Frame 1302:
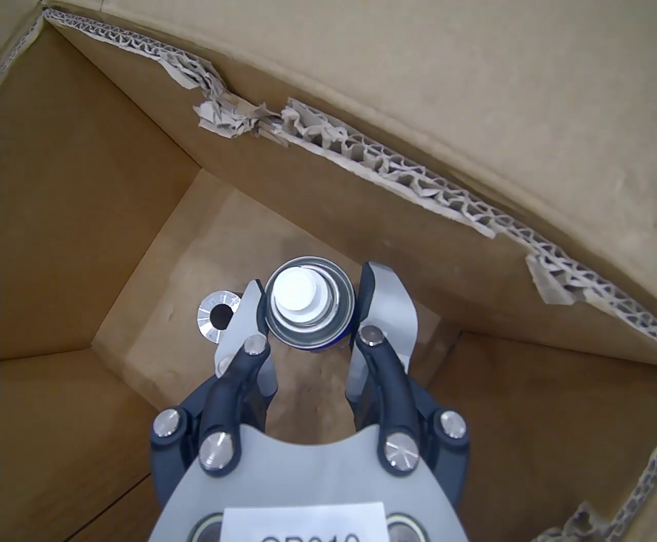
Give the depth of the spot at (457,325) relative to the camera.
197 millimeters
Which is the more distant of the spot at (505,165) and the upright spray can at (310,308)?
the upright spray can at (310,308)
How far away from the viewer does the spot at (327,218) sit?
152 millimeters
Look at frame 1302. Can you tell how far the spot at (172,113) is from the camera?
137 millimeters
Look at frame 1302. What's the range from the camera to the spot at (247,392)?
76 millimeters
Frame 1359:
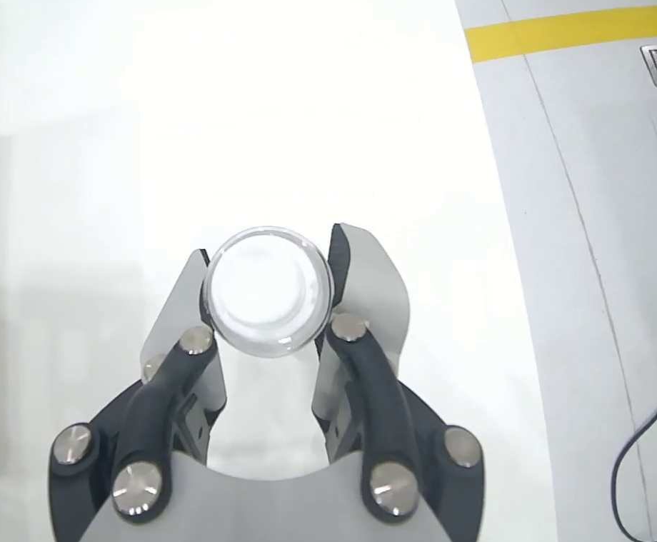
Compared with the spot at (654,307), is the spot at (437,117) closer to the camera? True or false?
true
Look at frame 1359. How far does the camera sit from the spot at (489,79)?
833 millimeters
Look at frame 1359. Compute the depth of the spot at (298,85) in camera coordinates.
210 millimeters
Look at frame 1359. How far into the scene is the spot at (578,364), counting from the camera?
774 millimeters
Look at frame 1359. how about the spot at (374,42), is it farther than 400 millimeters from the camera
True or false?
false
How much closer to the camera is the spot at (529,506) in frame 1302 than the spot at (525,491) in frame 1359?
125 millimeters
